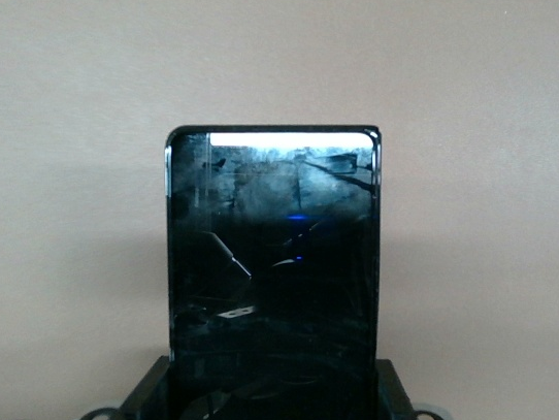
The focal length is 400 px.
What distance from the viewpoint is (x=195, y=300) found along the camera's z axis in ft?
0.427

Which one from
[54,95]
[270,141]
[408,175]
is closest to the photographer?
[270,141]

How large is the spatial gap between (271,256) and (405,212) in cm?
12.0

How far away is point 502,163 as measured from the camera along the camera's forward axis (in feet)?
0.751

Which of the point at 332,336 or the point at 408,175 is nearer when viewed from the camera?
the point at 332,336

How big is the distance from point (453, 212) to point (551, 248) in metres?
0.072

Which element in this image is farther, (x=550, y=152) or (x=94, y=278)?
(x=550, y=152)

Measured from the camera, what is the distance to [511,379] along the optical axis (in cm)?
23.7

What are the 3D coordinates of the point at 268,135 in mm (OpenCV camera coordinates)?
(-3, -23, 127)

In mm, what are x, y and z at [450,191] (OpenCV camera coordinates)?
(98, -11, 225)

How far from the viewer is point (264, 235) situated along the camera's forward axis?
12.7 cm

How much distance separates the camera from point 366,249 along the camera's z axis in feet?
0.416

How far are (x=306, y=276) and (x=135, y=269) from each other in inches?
4.40

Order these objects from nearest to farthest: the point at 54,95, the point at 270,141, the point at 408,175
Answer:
1. the point at 270,141
2. the point at 54,95
3. the point at 408,175

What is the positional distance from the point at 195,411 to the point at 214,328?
29 mm

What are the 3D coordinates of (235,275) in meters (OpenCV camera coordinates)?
(-0.014, 0.021, 0.129)

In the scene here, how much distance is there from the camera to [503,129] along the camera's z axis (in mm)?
228

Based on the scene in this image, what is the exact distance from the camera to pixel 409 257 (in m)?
0.224

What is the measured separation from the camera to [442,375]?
0.230m

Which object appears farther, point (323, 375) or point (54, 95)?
point (54, 95)

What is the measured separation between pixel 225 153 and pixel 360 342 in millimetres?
75

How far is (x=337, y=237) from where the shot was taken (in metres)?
0.127

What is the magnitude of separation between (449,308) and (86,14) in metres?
0.245
